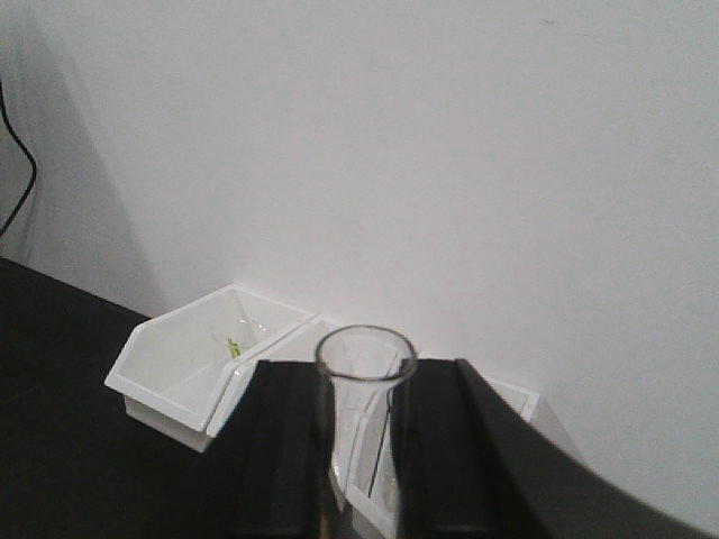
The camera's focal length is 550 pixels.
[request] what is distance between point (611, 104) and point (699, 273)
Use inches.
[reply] 7.7 inches
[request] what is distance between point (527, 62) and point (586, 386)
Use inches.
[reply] 14.8 inches
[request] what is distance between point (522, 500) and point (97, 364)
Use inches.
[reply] 33.9 inches
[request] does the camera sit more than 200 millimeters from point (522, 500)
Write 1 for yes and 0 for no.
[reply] 0
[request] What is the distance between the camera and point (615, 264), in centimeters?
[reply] 60.3 centimeters
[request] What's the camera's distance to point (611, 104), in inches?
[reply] 22.4 inches
